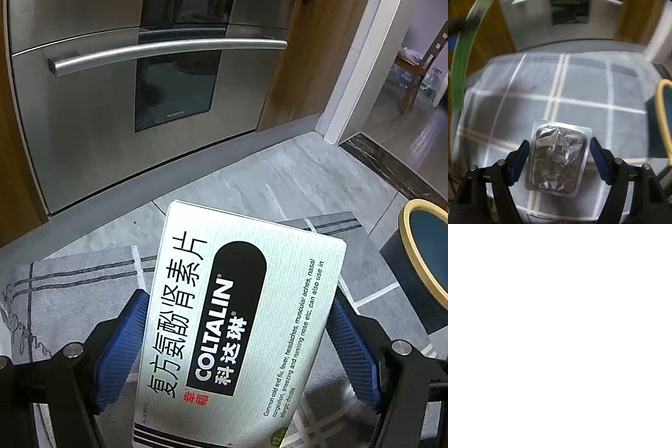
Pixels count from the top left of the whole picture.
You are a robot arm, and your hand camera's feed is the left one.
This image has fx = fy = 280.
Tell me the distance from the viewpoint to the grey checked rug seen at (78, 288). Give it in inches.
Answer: 11 inches
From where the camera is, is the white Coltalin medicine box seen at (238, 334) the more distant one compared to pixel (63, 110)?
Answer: no
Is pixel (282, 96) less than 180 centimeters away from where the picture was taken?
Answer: yes
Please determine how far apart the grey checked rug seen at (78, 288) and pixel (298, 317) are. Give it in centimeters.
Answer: 26 centimeters
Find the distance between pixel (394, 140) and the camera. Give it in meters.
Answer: 1.31 meters
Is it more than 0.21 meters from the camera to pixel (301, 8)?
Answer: yes
